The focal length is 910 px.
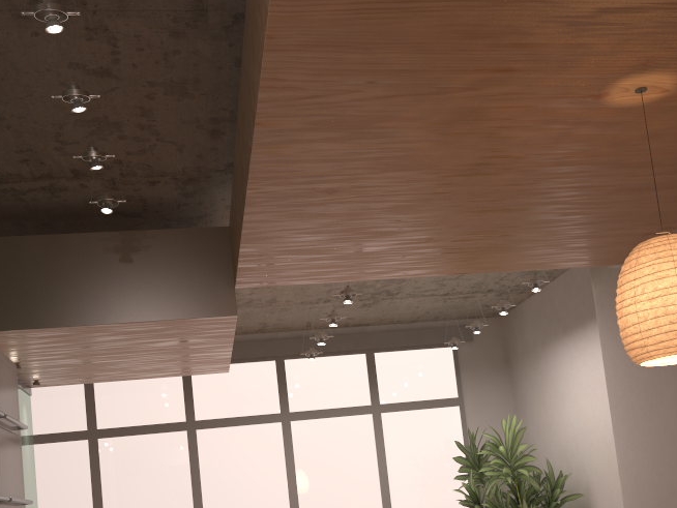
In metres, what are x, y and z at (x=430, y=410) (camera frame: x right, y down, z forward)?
(1.03, 1.76, 10.19)

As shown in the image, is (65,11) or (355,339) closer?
(65,11)

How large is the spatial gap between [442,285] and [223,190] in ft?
11.5

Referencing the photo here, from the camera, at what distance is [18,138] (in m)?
4.86

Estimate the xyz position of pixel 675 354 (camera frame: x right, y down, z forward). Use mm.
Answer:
(1170, 342, 3107)

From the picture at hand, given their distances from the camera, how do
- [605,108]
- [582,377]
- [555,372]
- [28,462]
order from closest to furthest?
[605,108] → [28,462] → [582,377] → [555,372]

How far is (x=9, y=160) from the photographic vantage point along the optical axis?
5.12m

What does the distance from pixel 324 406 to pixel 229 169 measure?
5.03 metres

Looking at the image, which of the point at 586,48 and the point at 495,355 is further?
the point at 495,355

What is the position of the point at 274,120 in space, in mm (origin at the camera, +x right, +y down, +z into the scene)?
(-229, -480, 3483)

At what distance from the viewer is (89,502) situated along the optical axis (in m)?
9.40

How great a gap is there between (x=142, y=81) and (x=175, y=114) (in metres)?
0.38

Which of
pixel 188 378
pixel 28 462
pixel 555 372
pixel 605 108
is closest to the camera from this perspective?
pixel 605 108

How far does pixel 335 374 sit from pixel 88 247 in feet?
16.1

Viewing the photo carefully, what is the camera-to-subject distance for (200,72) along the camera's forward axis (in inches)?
173

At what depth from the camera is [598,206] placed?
16.0 ft

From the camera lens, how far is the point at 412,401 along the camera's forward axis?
10.2 meters

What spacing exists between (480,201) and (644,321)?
5.15ft

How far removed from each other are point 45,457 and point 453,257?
582 cm

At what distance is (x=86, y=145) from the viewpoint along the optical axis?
502 cm

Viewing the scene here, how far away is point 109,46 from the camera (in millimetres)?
4091

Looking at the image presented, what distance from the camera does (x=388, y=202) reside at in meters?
4.47

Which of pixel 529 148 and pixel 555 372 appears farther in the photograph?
pixel 555 372
